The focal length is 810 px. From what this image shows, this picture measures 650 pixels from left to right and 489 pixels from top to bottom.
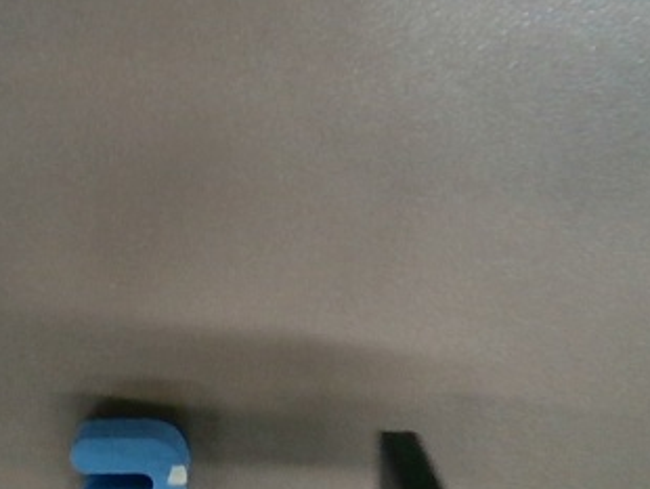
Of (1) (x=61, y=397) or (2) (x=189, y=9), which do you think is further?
(1) (x=61, y=397)

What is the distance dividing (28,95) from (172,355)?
6.1cm

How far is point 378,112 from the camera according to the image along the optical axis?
159 mm

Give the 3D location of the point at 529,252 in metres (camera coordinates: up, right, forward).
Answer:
(-0.001, 0.041, 0.170)

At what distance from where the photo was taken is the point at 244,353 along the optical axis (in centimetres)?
17.2

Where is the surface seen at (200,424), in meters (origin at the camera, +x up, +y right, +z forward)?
(-0.039, -0.027, 0.177)

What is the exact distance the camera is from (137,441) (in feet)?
0.551

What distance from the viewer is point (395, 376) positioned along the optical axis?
0.177 metres

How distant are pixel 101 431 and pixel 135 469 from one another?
1.0 cm

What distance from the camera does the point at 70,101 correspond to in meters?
0.153

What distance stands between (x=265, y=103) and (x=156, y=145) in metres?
0.023

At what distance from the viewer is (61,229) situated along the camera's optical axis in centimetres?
16.1

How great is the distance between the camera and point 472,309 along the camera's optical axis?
173 mm

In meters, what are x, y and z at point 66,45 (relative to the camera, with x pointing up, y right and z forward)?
(0.038, -0.050, 0.149)

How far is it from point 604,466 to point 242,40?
0.120 metres

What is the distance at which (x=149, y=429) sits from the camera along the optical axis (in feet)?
0.562

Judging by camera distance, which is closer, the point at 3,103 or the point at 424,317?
the point at 3,103

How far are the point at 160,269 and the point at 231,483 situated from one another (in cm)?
5.2

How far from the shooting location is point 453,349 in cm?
17.6

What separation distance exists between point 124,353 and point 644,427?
0.111 meters
